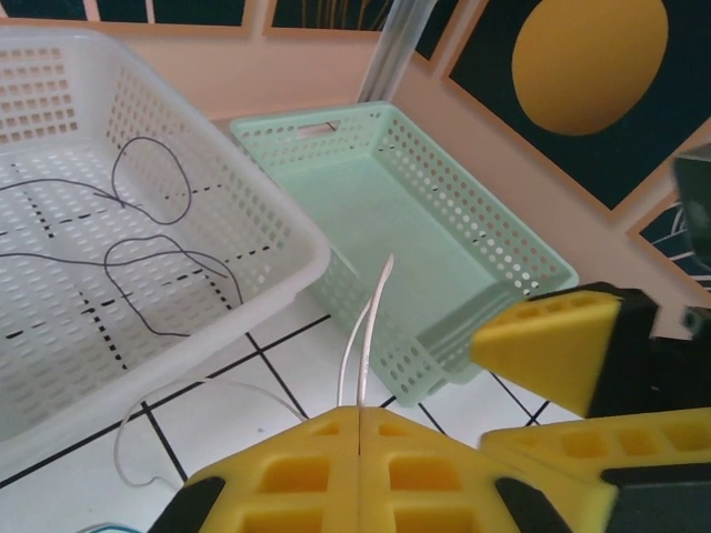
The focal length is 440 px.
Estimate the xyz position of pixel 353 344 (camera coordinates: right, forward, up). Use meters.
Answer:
(0.000, 0.419, -0.072)

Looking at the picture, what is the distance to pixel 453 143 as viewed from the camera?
69.5 centimetres

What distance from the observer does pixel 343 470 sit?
0.067 meters

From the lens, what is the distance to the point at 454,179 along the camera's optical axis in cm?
56.1

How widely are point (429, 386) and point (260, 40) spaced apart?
469 mm

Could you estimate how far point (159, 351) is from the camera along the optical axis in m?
0.349

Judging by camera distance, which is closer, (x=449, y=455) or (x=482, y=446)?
(x=449, y=455)

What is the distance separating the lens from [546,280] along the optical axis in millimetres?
510

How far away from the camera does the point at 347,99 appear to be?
0.746m

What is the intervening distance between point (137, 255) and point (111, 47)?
20.6 centimetres

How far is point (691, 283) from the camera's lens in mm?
524

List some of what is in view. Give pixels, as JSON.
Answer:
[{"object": "pale grey cable", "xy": [374, 310]}]

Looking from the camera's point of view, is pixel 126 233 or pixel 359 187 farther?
pixel 359 187

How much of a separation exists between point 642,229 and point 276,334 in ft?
1.536

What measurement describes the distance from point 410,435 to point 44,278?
1.247 ft

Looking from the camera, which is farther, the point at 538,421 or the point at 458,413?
the point at 538,421

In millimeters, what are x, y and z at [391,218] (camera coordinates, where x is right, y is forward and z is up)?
(49, 566, 65)

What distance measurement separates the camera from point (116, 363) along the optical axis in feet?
1.087
